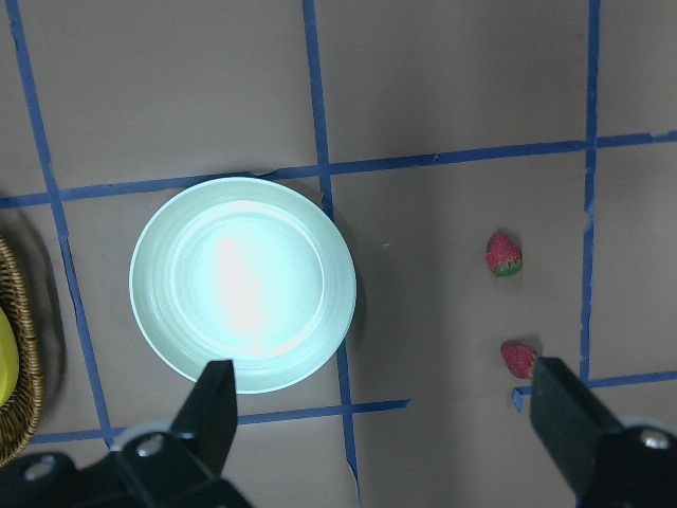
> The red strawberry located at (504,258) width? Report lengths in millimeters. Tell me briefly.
roughly 31 millimeters
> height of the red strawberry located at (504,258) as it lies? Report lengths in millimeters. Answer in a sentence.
I'd say 27 millimeters.
